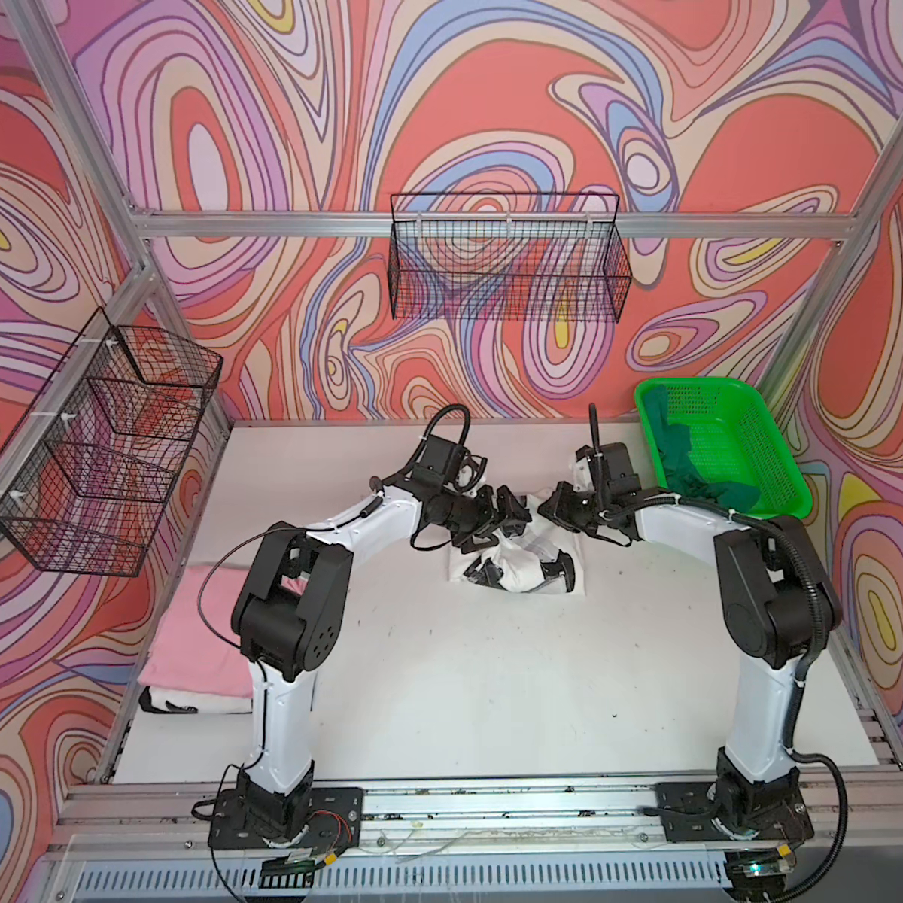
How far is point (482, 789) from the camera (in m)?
0.779
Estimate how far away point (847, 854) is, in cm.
70.0
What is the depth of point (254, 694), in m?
0.581
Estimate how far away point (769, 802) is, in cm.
65.4
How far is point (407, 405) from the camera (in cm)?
125.2
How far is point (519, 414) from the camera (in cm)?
128.0
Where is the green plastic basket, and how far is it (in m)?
(735, 433), 1.211 m
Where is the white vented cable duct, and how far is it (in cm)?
(673, 877), 70.9 cm
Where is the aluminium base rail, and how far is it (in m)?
(536, 823), 0.750 m
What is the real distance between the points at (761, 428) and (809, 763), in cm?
68.4
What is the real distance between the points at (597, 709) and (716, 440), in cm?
67.3
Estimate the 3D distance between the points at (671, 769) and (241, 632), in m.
0.626
